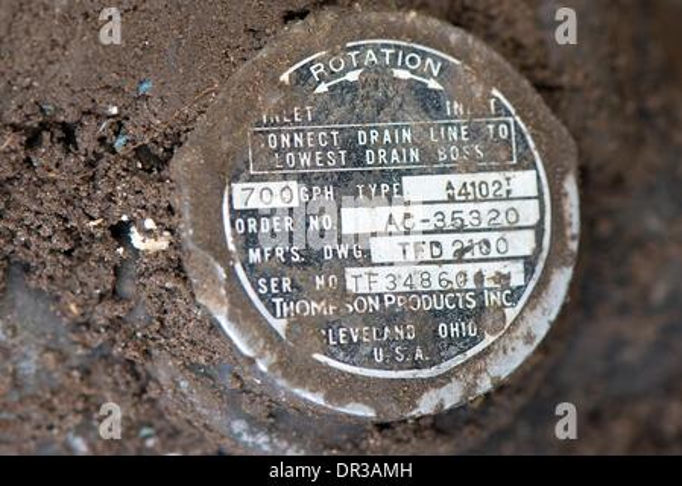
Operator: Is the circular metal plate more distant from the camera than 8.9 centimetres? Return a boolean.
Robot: true
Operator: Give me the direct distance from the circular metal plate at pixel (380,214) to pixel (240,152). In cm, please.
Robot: Close to 2.2 centimetres.
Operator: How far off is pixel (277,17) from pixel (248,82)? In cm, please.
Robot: Estimated: 1.1 centimetres.
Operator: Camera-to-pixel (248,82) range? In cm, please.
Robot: About 20.2 centimetres.
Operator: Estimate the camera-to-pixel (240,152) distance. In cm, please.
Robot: Its depth is about 20.2 centimetres.
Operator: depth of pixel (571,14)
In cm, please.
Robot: Pixel (571,14) sits about 23.0 centimetres away.
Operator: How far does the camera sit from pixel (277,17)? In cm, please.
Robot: I'd estimate 20.6 centimetres.
